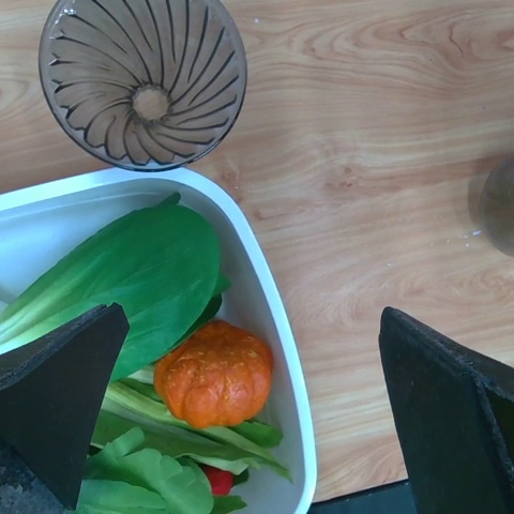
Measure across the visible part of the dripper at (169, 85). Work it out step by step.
Physical span ≈ 10.7 cm
Edge pixels: (42, 85), (245, 85)
Apparent span = 245 - 42 = 203 px
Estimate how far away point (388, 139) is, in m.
0.360
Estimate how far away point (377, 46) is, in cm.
34.7
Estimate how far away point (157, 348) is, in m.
0.272
